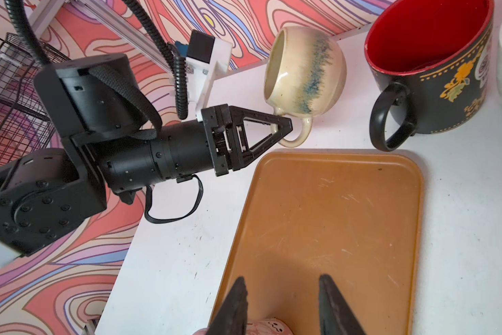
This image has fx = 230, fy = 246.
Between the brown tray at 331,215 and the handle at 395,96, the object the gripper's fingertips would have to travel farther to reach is the brown tray.
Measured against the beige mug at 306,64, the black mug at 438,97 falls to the right in the image.
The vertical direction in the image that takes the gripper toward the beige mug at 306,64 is up.
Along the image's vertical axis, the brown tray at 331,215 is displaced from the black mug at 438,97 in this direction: down.
